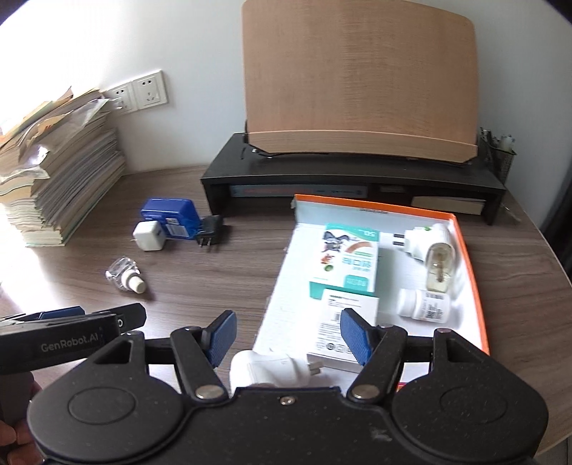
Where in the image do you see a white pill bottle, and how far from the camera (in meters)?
(423, 304), 0.244 meters

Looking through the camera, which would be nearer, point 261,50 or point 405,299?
point 405,299

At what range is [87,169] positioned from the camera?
460 millimetres

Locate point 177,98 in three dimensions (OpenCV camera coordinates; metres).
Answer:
(-0.241, -0.334, 0.480)

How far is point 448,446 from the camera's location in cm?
3.4

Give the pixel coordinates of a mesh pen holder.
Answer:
[498, 157]

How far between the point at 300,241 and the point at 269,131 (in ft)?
0.60

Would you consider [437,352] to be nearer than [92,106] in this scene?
Yes

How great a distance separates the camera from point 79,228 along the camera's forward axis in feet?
1.48

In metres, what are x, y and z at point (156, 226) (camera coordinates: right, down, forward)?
(-0.196, -0.036, 0.362)

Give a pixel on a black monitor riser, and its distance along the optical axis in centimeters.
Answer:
(350, 178), 35.2 centimeters

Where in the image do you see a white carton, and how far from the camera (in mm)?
[329,331], 239 mm

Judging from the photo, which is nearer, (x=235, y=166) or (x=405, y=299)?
(x=405, y=299)

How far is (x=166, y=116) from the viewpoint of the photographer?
0.51m

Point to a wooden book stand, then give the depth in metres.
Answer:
(361, 82), 0.333 metres

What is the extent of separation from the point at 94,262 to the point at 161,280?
0.546 ft

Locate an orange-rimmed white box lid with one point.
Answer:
(390,260)

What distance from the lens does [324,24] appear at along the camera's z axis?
0.29m

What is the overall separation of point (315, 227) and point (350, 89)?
22.0 centimetres

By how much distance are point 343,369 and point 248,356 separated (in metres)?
0.11

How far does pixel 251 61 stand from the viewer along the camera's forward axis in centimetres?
33.4

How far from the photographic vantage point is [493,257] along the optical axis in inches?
12.51

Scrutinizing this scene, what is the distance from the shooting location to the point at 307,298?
0.983ft
